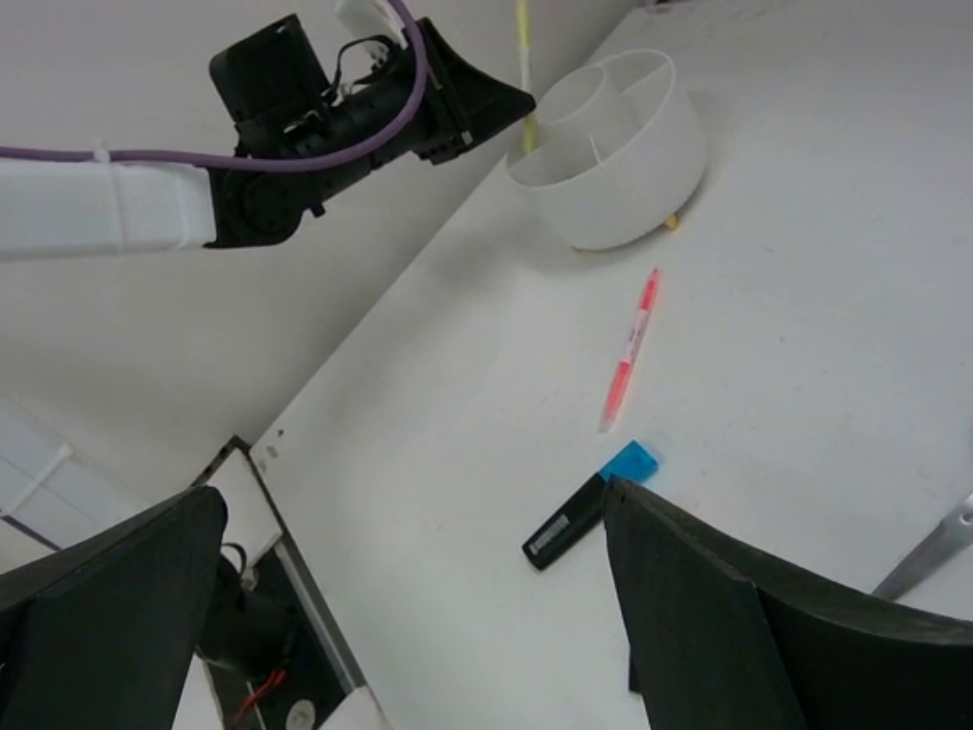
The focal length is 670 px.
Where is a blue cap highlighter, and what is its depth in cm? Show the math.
Position in the image: (580, 514)
Edges: (529, 558), (647, 452)
Size in the image = sqrt((647 - 529)**2 + (558 - 452)**2) = 159 px
Real size ~ 10.3 cm
Distance = focal length * real size / size in the image = 670 * 10.3 / 159 = 43.4 cm
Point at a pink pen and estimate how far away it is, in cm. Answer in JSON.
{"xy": [619, 389], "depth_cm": 48.1}
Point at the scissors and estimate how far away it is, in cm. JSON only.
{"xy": [899, 582], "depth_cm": 31.1}
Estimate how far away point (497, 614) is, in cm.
44.5
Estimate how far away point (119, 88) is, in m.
0.630
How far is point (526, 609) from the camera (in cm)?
43.3
